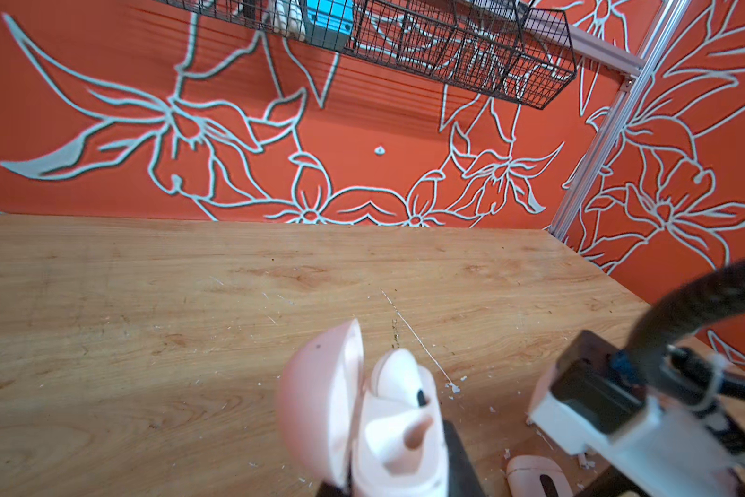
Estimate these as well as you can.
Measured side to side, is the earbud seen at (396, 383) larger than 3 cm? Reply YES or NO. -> NO
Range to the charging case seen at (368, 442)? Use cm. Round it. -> 7 cm
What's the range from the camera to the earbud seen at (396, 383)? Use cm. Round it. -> 8 cm
